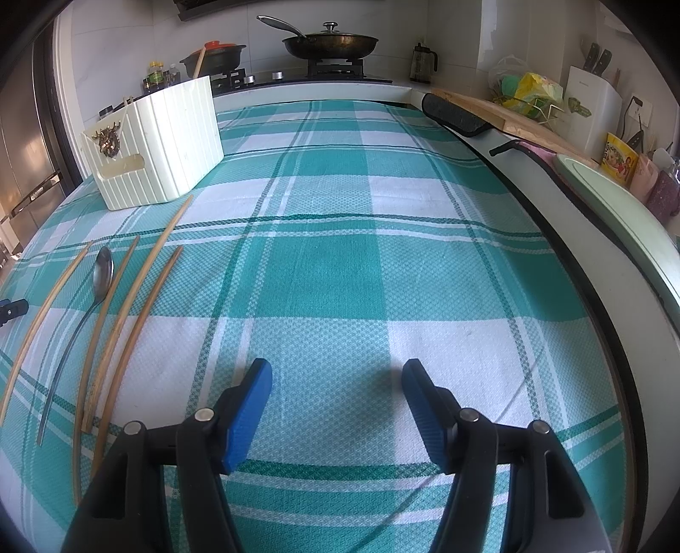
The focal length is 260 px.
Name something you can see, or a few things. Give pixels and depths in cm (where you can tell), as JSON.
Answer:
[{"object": "pale green tray", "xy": [616, 204]}, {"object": "cream ribbed utensil box", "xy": [153, 141], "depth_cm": 17.8}, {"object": "cutting board", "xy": [510, 114]}, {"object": "metal spoon", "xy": [99, 277]}]

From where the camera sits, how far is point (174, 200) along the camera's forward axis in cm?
23.8

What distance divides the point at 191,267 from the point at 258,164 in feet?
0.572

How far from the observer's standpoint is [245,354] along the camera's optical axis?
129 millimetres

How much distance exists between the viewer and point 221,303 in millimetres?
149

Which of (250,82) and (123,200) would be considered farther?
(250,82)

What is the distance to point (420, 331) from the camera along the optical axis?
13.6 centimetres

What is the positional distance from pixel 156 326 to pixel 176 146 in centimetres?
19.4

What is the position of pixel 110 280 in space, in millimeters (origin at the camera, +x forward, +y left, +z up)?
(152, 180, 11)

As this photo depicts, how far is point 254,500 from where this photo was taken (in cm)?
8.3

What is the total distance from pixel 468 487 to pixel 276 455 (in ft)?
0.271

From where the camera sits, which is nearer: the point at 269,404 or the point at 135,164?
the point at 269,404

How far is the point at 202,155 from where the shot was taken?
9.89 inches

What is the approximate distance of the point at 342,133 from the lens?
35.0 cm

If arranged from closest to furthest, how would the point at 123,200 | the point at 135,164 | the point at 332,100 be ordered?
the point at 135,164 → the point at 123,200 → the point at 332,100

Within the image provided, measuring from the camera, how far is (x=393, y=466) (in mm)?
93

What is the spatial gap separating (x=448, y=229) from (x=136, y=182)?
326 millimetres

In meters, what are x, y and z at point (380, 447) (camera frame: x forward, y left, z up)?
(0.099, -0.020, -0.067)
